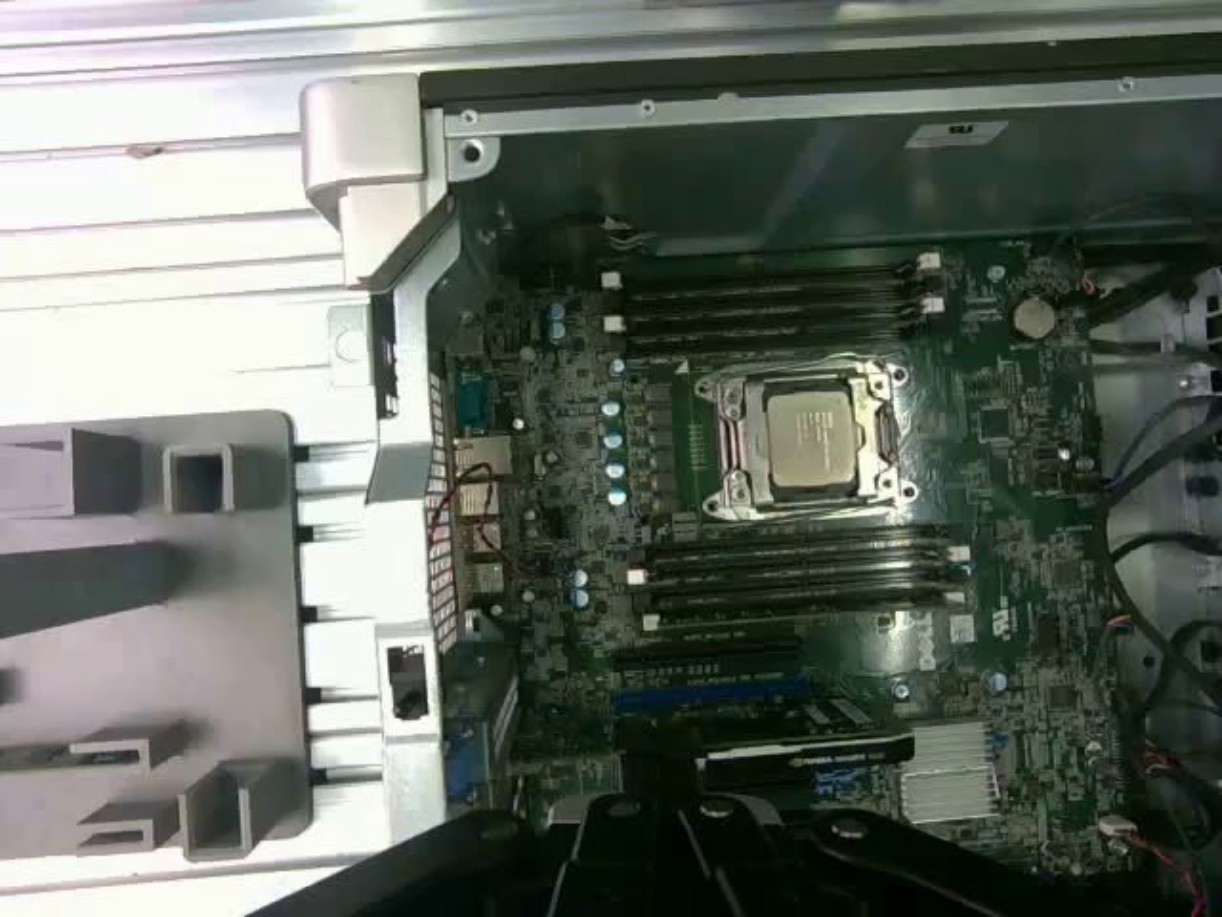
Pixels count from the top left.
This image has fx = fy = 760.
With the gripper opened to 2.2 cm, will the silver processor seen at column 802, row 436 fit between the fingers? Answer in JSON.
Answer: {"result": false}
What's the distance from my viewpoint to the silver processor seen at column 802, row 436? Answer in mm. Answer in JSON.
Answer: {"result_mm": 352}
